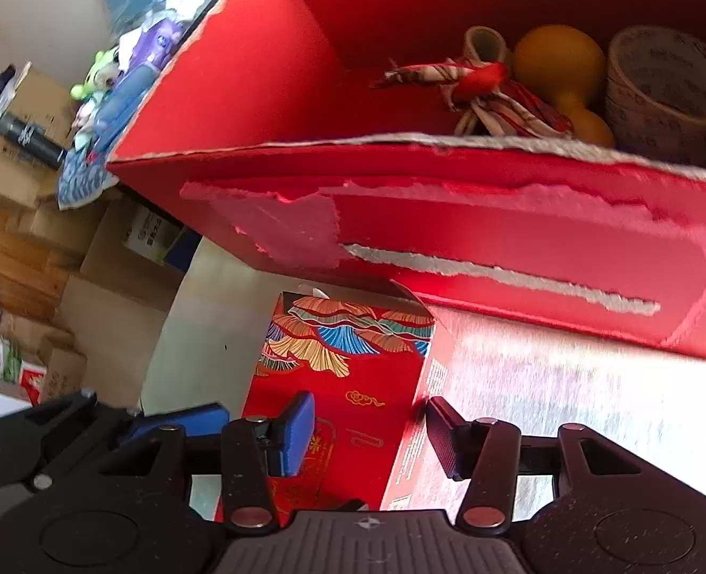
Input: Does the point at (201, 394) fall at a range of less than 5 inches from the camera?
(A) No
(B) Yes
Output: A
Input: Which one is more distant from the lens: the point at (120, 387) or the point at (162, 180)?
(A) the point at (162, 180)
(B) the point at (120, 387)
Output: B
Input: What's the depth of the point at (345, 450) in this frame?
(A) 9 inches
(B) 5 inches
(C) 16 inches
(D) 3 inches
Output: B
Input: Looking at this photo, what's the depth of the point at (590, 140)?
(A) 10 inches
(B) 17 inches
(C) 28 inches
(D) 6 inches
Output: D
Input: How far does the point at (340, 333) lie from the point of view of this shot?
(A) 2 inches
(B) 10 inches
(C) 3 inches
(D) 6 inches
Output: D
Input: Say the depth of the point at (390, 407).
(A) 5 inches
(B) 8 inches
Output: A
